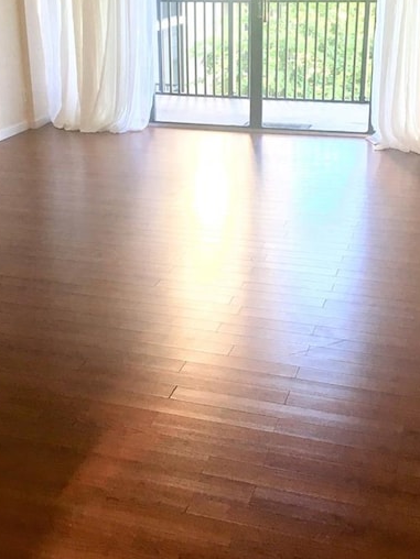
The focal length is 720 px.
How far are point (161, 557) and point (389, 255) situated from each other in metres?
2.08

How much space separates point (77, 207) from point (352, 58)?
3.54 meters

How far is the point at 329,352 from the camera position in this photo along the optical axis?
270cm

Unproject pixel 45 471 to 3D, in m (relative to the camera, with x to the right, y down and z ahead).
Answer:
(-0.48, 0.55, 2.13)

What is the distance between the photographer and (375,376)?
255 cm

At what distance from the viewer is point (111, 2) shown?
5.40 metres

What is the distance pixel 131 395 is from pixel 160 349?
31cm

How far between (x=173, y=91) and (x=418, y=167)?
10.3ft

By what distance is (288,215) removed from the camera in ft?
13.2

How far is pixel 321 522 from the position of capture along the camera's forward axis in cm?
195

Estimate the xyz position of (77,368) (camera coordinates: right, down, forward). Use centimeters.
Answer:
(-48, 32, 263)

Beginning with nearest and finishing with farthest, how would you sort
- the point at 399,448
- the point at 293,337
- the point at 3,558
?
the point at 3,558 < the point at 399,448 < the point at 293,337

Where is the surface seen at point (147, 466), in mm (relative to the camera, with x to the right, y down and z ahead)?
(-183, 538, 2145)

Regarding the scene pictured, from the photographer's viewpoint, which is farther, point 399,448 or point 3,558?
point 399,448

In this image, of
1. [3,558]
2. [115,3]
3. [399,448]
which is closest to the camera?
[3,558]

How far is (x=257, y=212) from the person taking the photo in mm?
4063

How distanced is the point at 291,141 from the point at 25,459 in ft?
12.6

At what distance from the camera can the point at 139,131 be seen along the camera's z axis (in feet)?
19.0

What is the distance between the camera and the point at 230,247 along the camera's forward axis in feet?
11.9

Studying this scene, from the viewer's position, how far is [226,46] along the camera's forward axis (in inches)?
270

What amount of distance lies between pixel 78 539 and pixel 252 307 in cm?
136

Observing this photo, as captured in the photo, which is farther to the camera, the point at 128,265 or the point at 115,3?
the point at 115,3

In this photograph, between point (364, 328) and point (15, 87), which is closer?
point (364, 328)
